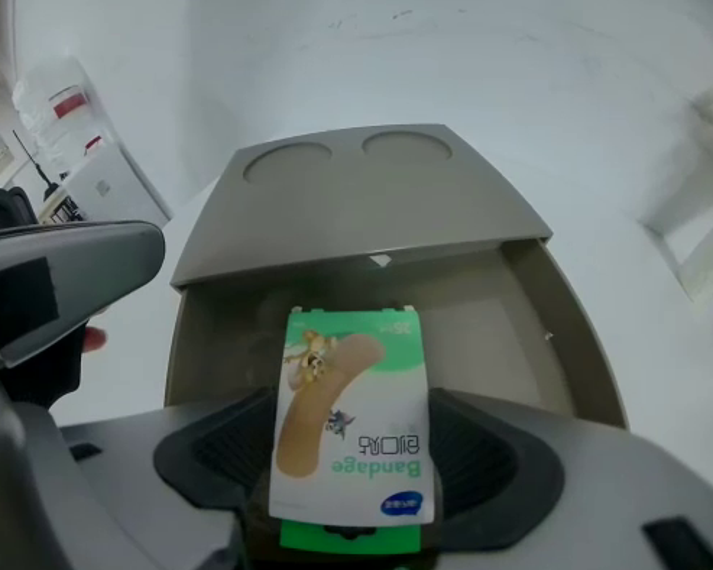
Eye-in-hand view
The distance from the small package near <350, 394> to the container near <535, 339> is 114 millimeters.
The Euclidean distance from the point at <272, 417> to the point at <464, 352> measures 100 millimeters.
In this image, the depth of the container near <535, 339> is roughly 110 millimeters.
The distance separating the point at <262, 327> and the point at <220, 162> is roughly 527 millimeters.
